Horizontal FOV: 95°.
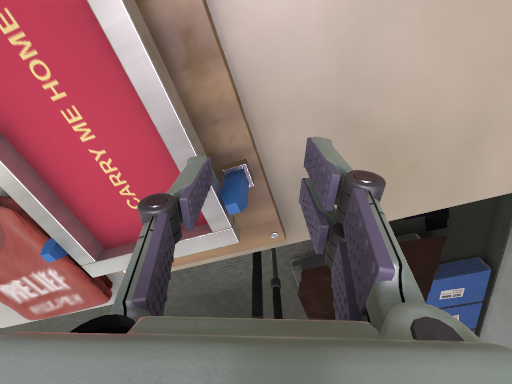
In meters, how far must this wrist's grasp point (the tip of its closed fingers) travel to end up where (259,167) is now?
0.119

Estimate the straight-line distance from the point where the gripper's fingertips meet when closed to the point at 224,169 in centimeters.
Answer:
11.2

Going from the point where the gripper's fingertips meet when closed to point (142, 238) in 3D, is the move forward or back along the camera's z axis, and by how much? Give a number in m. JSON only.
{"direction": "back", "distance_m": 0.047}

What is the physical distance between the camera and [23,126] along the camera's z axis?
0.612 ft

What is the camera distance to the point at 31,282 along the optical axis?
39.9 centimetres

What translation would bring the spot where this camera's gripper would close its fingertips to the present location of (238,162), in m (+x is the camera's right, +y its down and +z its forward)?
(-0.018, -0.026, 0.108)

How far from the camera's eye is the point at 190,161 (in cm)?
13.2

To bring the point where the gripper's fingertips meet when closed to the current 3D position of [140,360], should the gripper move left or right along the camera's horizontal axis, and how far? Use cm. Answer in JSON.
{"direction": "left", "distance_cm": 1.7}

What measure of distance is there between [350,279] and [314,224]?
0.122 feet

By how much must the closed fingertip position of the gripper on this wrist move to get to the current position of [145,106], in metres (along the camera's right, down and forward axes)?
(-0.077, -0.055, 0.031)

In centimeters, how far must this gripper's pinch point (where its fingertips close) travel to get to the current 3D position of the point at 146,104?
9.9

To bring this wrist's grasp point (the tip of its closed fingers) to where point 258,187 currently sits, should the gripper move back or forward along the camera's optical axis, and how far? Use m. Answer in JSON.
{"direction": "forward", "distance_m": 0.129}

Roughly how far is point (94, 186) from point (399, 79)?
0.299m

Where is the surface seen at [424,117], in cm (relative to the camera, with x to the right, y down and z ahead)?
(17.0, -7.5, 23.6)

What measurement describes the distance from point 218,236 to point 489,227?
183.8 centimetres

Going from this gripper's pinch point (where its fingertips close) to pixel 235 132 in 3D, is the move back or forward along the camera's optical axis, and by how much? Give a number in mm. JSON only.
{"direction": "forward", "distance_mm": 98}

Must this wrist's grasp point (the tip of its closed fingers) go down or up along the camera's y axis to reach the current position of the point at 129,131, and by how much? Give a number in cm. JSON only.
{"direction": "up", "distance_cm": 4.4}

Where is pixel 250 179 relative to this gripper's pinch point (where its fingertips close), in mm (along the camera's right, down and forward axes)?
(-6, -8, 108)

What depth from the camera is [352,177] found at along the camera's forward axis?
89mm

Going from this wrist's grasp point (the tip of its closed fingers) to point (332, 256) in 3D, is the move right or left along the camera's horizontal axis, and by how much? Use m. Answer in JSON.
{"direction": "right", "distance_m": 0.034}
